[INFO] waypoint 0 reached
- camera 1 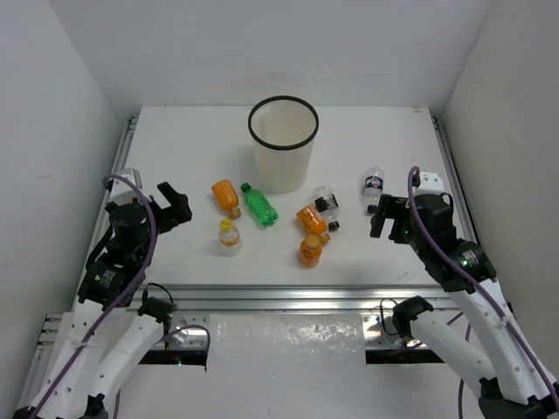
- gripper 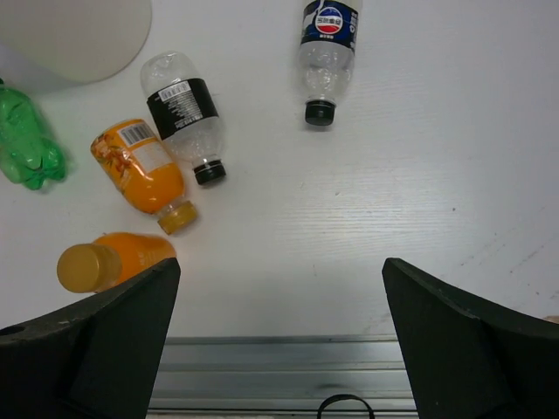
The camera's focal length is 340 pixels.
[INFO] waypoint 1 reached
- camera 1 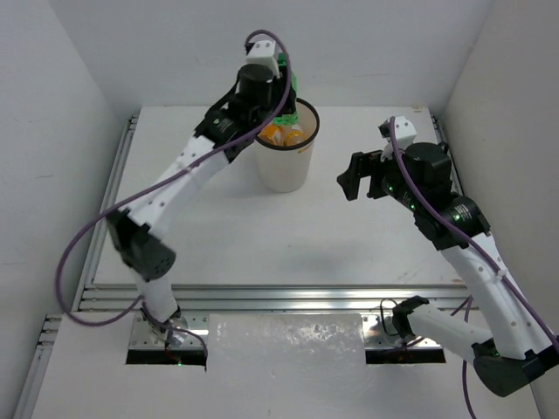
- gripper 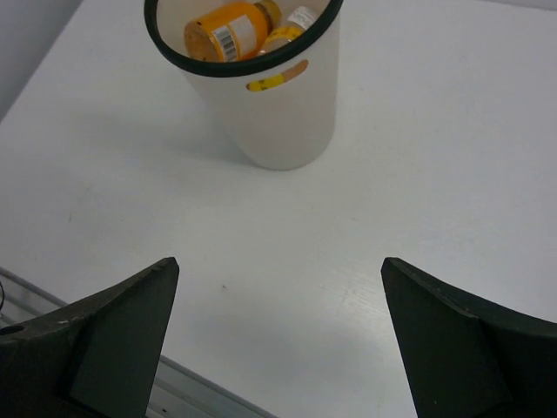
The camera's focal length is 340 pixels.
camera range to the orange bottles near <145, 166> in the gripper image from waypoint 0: 32.9 cm
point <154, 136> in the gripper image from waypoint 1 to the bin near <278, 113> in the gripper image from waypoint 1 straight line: 30.5 cm
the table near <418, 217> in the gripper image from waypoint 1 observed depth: 46.2 cm
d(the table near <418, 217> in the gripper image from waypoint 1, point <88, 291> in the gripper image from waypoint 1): 49.3 cm
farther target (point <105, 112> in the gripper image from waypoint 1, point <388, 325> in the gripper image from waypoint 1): point <105, 112> in the gripper image from waypoint 1
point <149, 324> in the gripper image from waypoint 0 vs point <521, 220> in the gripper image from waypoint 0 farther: point <521, 220> in the gripper image from waypoint 0
